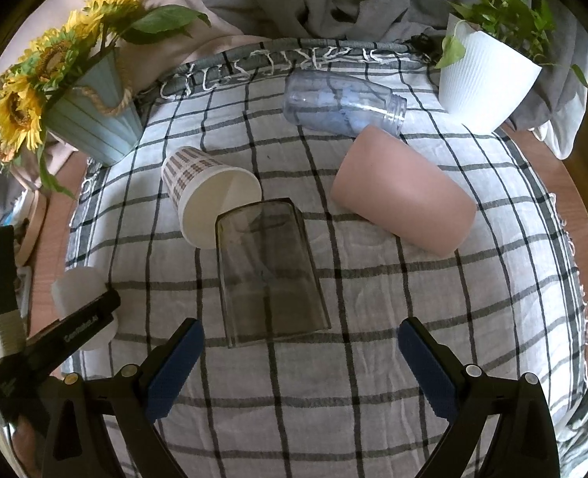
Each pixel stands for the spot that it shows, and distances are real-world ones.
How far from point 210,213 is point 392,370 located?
0.607ft

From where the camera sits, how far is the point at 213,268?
8.12 inches

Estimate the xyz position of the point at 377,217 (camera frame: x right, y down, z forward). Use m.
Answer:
(0.064, -0.017, 0.179)

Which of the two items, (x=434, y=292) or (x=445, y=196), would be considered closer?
(x=445, y=196)

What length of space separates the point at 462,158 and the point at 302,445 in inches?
13.60

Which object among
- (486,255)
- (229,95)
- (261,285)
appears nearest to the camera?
(261,285)

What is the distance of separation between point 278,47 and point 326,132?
0.669 feet

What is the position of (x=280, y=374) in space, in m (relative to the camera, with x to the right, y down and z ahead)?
(-0.011, 0.105, 0.165)

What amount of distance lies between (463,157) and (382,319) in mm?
224

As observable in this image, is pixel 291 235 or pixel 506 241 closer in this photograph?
pixel 291 235

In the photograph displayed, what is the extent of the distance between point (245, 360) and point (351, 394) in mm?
89

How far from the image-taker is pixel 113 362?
175 mm

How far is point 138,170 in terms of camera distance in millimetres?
274

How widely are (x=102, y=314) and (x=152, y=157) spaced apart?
8.80 inches

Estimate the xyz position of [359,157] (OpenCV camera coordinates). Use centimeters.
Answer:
(4.5, -5.7, 15.6)

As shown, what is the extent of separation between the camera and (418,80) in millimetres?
300

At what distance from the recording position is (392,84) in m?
0.299

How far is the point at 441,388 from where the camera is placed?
5.9 centimetres

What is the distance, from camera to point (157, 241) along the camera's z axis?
22.4cm

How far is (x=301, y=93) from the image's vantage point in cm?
21.5

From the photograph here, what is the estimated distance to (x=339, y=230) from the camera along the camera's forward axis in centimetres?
20.8

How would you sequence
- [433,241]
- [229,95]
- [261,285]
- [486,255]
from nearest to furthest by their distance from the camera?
[261,285] → [433,241] → [486,255] → [229,95]

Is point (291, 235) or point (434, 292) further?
point (434, 292)
